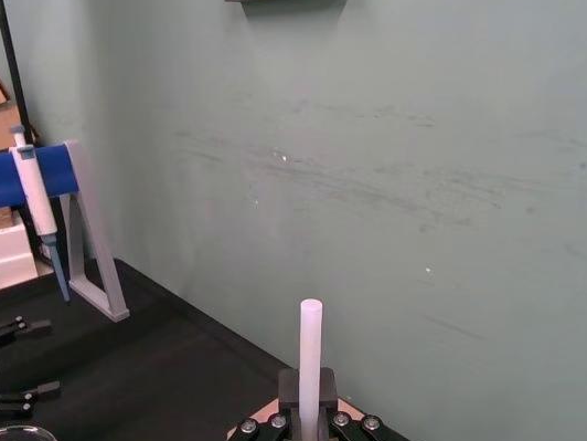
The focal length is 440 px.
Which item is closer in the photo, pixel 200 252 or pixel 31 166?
pixel 31 166

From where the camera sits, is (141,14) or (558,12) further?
(141,14)

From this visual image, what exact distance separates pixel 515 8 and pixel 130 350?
26.92 inches

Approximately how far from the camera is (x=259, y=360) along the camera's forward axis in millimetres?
598

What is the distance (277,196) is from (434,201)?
1.130 ft

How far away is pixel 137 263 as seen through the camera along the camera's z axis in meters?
1.496

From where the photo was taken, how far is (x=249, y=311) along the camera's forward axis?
110.4 cm

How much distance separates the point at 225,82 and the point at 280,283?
45.9 centimetres

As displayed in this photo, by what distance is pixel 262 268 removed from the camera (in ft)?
3.351

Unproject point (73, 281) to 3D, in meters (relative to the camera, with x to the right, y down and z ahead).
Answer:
(-0.393, 0.109, 0.760)

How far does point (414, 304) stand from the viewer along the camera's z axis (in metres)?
0.761

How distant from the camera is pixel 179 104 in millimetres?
1067

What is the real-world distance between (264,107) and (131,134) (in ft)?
1.877

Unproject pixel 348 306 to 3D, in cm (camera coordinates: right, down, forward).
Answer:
(10.8, 17.2, 87.0)

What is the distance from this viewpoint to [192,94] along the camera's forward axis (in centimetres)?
102.1

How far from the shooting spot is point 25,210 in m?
1.746

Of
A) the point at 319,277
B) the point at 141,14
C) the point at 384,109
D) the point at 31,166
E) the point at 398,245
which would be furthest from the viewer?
the point at 141,14

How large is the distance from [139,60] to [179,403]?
3.048ft

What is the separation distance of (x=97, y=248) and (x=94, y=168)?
995mm

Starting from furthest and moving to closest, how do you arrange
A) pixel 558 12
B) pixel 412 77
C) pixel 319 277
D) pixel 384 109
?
pixel 319 277, pixel 384 109, pixel 412 77, pixel 558 12

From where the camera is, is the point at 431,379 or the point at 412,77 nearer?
the point at 412,77

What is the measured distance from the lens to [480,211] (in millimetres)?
640

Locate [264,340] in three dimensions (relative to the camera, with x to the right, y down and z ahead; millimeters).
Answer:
(-75, 306, 1101)
